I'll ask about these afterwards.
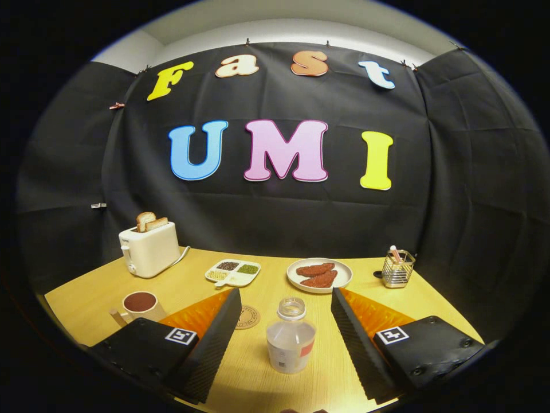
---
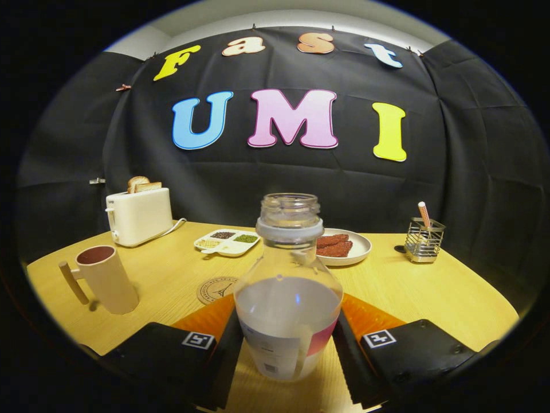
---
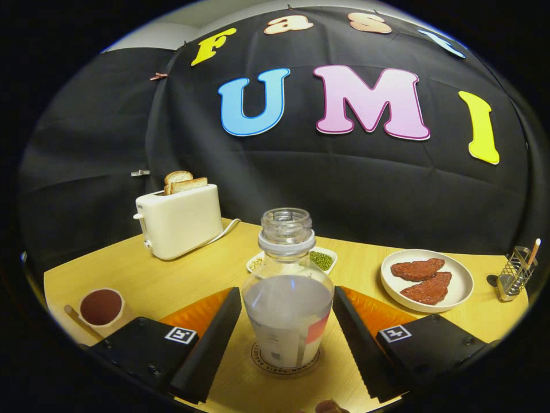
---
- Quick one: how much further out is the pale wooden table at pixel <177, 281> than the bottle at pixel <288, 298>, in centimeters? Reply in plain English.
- That's about 21.1 cm.
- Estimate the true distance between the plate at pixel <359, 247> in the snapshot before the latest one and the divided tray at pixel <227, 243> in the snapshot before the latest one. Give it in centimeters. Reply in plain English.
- Best guess: 33.4 cm.
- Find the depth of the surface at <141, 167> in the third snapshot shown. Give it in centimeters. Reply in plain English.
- It's about 88.4 cm away.
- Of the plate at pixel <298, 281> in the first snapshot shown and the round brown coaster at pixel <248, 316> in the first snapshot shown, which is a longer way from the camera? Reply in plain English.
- Probably the plate.
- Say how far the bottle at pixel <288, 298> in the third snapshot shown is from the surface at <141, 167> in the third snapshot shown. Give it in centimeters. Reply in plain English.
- About 116.8 cm, straight-line.
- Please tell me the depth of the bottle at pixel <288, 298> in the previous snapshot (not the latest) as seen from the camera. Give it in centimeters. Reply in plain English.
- Looks like 8.1 cm.
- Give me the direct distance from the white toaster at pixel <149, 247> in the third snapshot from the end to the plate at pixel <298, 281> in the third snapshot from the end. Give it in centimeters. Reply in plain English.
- It comes to 47.2 cm.
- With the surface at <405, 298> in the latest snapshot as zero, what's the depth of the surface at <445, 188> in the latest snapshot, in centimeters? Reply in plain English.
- The surface at <445, 188> in the latest snapshot is farther by 18.3 cm.
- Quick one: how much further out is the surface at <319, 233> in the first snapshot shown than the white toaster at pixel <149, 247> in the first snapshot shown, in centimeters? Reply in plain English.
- That's about 29.3 cm.
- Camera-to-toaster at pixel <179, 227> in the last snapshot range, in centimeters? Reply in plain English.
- Depth: 39.1 cm.
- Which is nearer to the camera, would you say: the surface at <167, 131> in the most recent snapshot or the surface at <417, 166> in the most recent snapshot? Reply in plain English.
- The surface at <417, 166> in the most recent snapshot.
